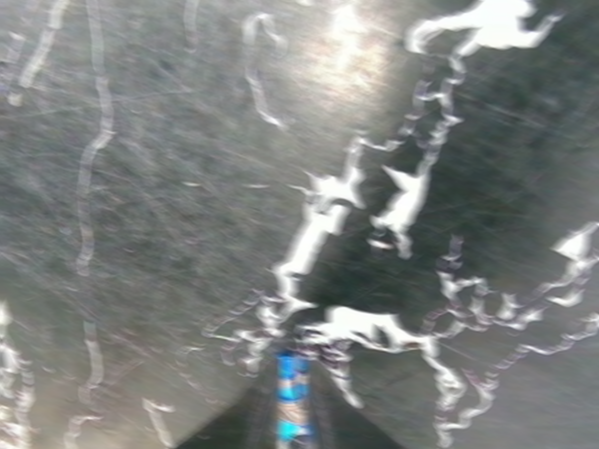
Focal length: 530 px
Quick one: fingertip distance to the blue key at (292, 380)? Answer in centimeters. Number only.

1.3

